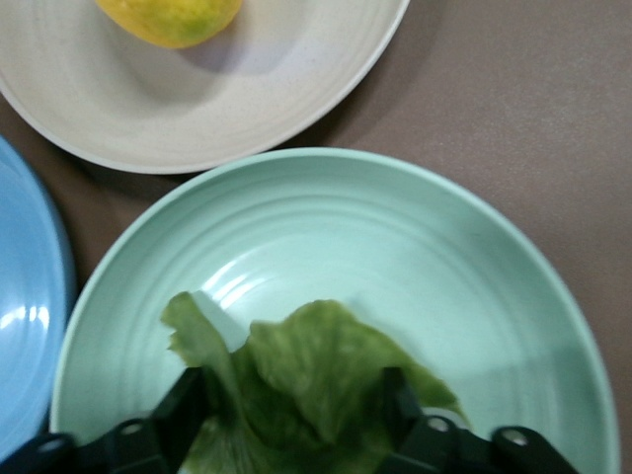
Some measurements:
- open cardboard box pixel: No open cardboard box in view
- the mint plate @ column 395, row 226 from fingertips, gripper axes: 40 mm to the right; 66 mm up; 11 mm back
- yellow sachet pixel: Not in the image
